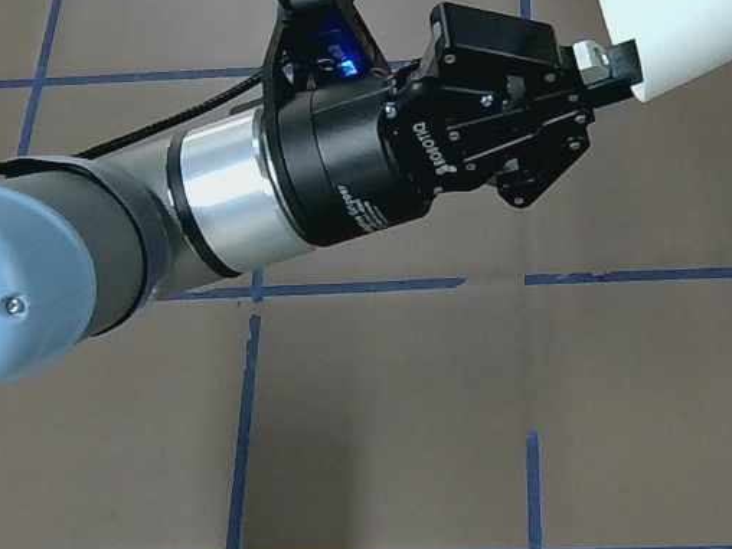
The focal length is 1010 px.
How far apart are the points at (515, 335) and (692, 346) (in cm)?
15.0
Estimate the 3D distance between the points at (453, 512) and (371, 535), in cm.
6.7
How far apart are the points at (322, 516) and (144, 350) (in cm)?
22.2
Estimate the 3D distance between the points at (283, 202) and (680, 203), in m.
0.512
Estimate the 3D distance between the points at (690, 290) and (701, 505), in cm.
18.6
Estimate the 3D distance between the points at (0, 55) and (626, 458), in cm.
74.9
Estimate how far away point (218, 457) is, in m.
0.832
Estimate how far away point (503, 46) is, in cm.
43.5
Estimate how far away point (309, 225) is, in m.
0.480
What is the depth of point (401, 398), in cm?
84.3
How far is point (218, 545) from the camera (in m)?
0.802
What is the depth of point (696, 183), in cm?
91.2
